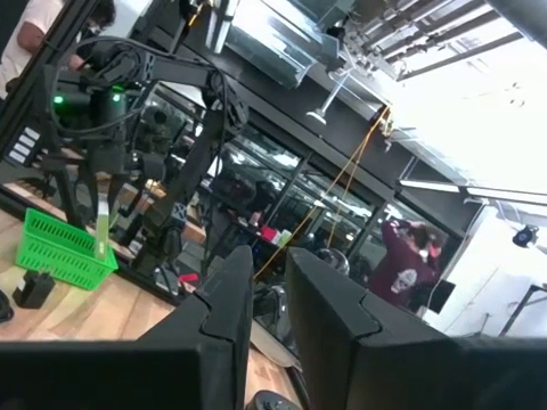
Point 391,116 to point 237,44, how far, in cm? I'd say 192.5cm.
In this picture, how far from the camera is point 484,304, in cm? Approximately 427.5cm.
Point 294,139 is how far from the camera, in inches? Roughly 171.4in from the viewpoint.
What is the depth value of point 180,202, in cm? It's 71.9cm away.
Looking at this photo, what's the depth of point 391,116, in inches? That's 172.1in.
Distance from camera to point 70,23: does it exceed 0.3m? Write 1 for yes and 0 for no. 1
